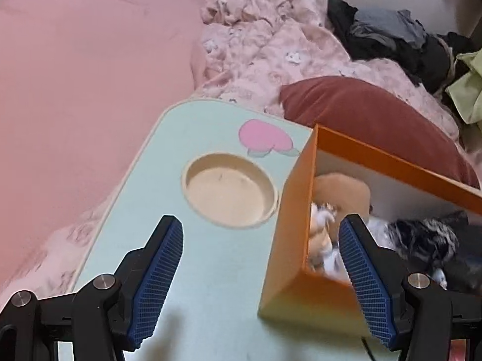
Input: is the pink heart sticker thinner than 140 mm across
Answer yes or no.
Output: Yes.
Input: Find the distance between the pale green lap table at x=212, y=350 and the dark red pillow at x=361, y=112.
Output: About 326 mm.
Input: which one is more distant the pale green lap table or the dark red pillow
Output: The dark red pillow.
